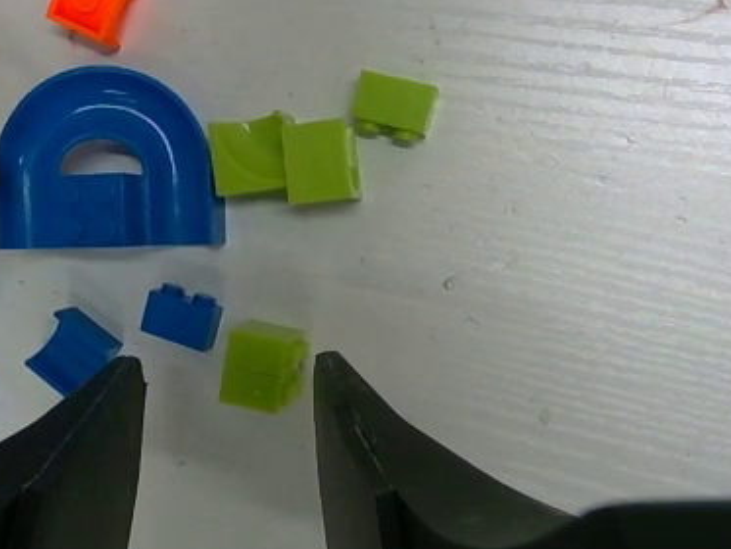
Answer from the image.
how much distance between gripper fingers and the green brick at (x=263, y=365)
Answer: 0.5 inches.
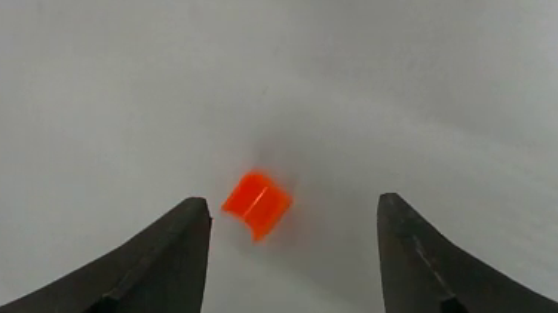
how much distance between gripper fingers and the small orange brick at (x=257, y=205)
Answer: 1.5 inches.
